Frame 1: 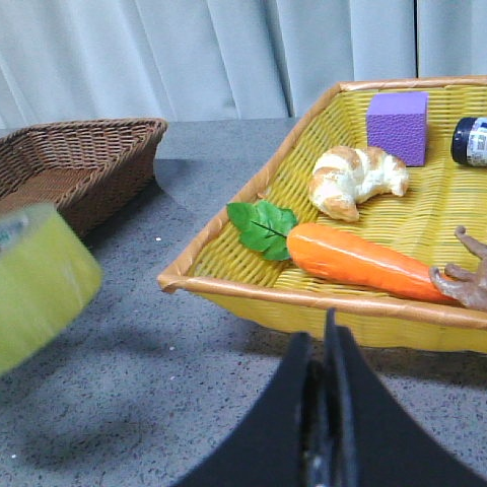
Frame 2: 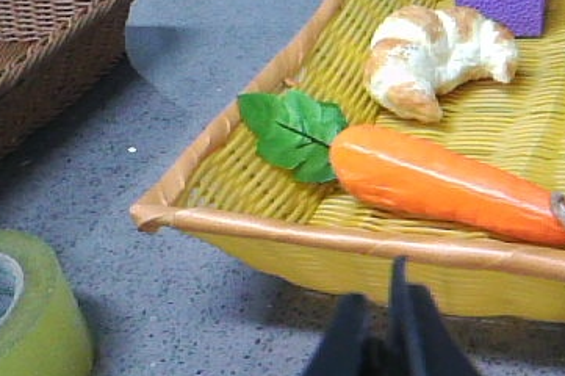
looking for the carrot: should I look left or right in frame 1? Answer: right
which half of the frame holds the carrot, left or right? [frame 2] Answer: right
